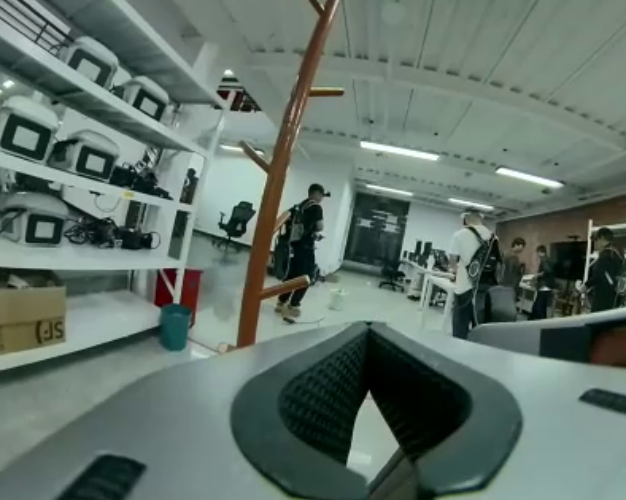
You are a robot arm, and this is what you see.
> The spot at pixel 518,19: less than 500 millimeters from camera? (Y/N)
N.
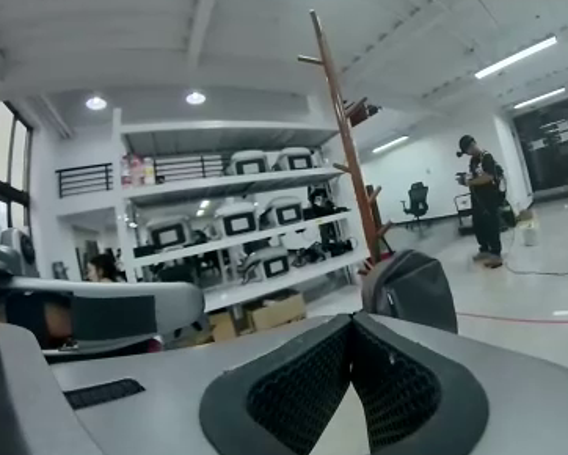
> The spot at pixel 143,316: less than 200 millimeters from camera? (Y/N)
Y.
